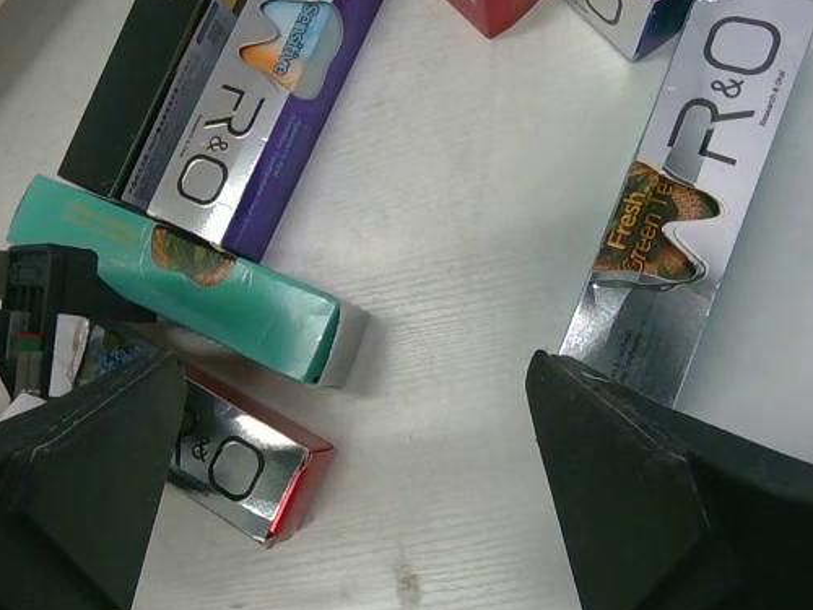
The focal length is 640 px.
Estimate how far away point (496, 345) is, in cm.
29.7
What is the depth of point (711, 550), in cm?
7.4
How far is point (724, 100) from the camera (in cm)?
24.7
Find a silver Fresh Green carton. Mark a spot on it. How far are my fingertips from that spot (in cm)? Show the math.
Where the fingertips would meet: pixel (343, 358), depth ≈ 14.9 cm
Silver Fresh Green carton: pixel (685, 181), depth ≈ 24.7 cm
Ahead = object depth − fingertip depth = 24.7 − 14.9 = 9.8 cm
Right of the fingertips ≈ 13.1 cm
Down from the fingertips ≈ -5.6 cm
Straight-line distance = √(ahead² + right² + down²) = √(9.8² + 13.1² + (-5.6)²) = 17.3 cm
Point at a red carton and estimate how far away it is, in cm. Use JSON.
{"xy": [238, 459], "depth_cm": 27.8}
